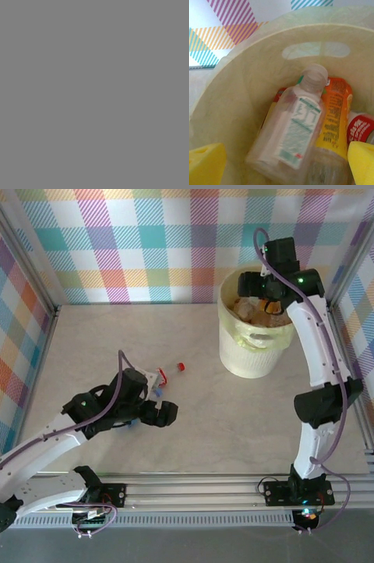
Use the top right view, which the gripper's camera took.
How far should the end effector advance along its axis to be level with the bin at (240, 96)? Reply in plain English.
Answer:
Looking down the gripper's axis, the fingertips are behind the bin at (240, 96) by 0.118m.
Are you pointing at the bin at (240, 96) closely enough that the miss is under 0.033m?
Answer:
no
